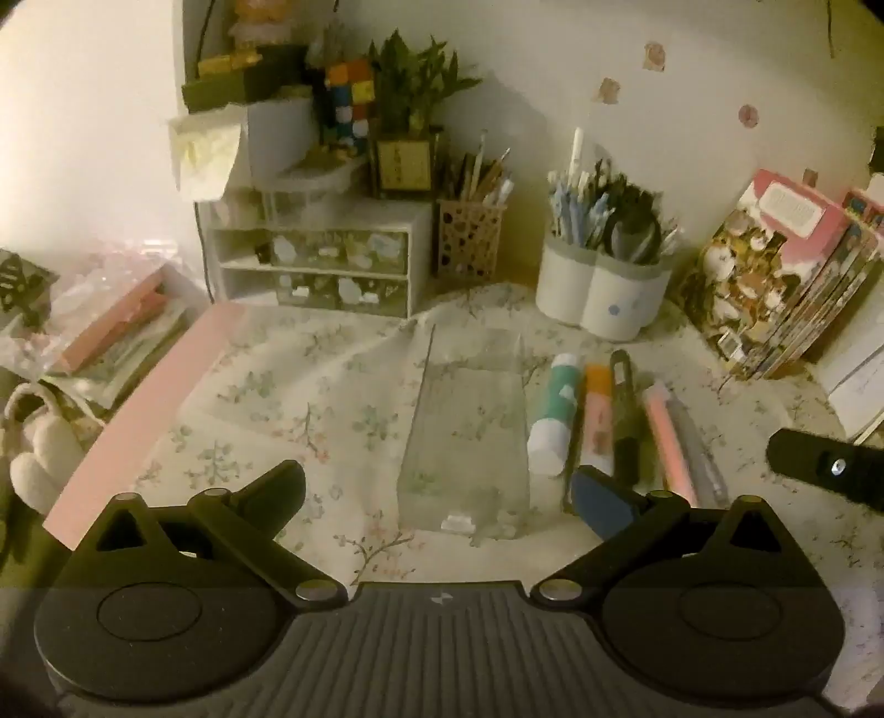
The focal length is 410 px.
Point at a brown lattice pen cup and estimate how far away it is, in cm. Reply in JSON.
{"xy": [468, 225], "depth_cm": 42.7}
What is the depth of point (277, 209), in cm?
32.8
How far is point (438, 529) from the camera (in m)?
0.241
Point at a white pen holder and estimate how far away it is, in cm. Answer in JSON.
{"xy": [590, 290], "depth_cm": 37.3}
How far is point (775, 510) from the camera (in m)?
0.237
